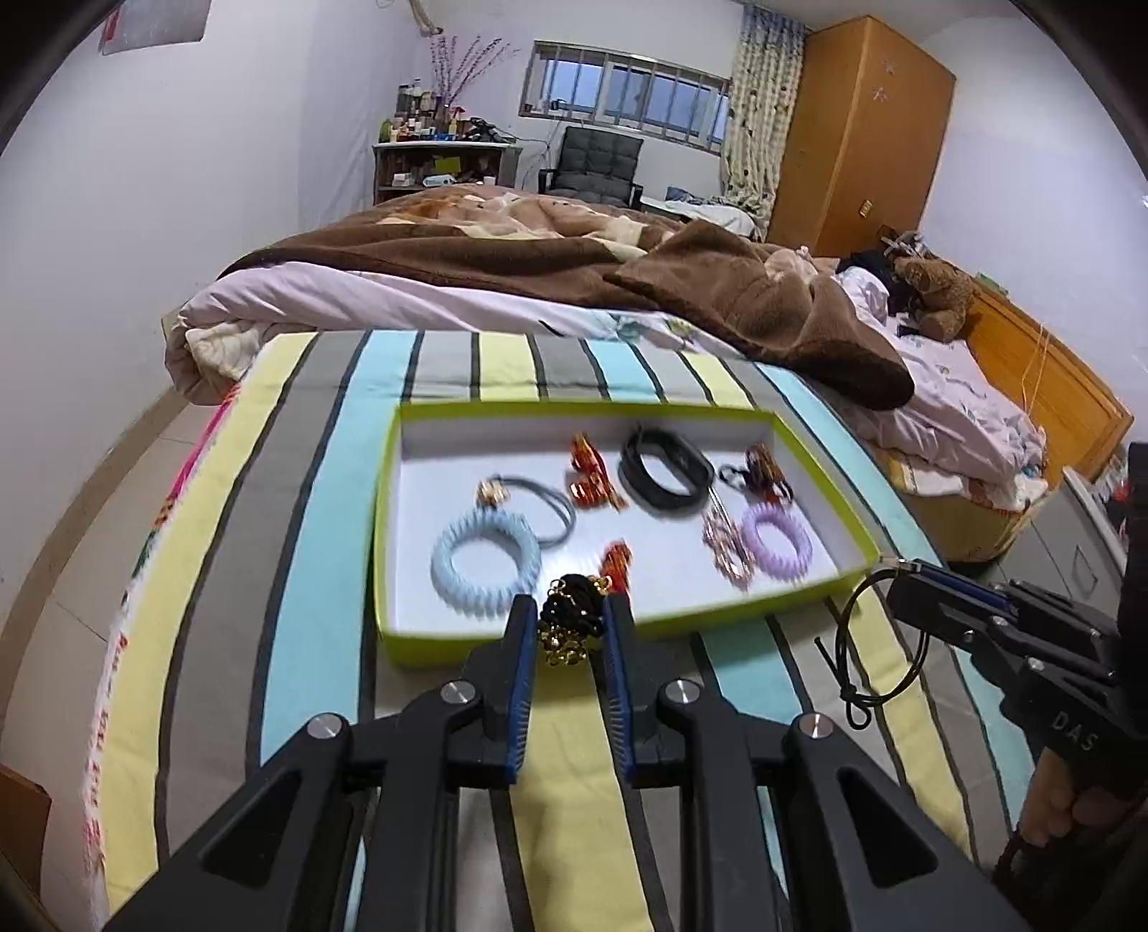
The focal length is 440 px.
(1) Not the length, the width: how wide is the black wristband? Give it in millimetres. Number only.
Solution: 62
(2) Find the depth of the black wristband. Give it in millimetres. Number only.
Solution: 291
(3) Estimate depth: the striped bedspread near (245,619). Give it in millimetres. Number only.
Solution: 163
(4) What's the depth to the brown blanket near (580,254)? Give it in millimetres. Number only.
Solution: 708
